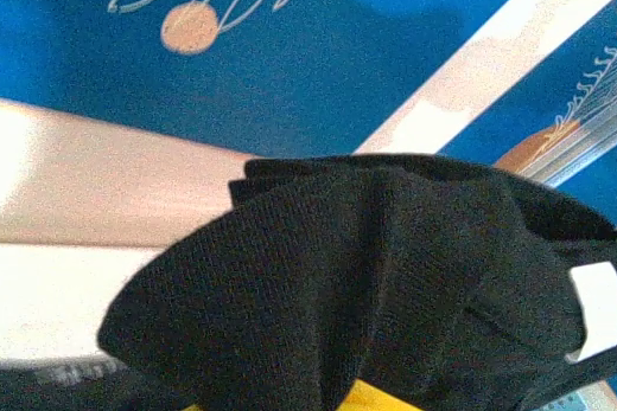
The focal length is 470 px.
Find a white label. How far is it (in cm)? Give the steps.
Pixel: (598, 306)
Endpoints: (595, 354), (598, 263)
Size in the image = √((598 - 595)² + (354 - 263)²) = 91 px
Real size ≈ 2.7 cm
Depth = focal length · real size / size in the image = 470 · 2.7 / 91 = 13.9 cm
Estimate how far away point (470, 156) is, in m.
0.593
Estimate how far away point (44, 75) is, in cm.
26.9
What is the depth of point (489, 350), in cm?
11.7
